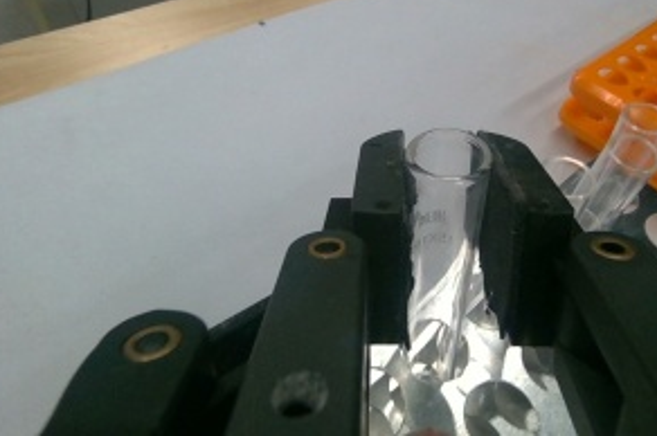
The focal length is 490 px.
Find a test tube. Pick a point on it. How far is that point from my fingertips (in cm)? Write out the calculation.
Where the fingertips would meet: pixel (433, 194), depth ≈ 11.2 cm
Test tube: pixel (446, 153), depth ≈ 10.8 cm
Ahead = object depth − fingertip depth = 10.8 − 11.2 = -0.4 cm
Right of the fingertips ≈ 0.3 cm
Down from the fingertips ≈ -0.9 cm
Straight-line distance = √(ahead² + right² + down²) = √((-0.4)² + 0.3² + (-0.9)²) = 1.0 cm
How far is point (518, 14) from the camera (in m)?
0.41
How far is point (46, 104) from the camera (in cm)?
28.5
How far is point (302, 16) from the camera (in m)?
0.38
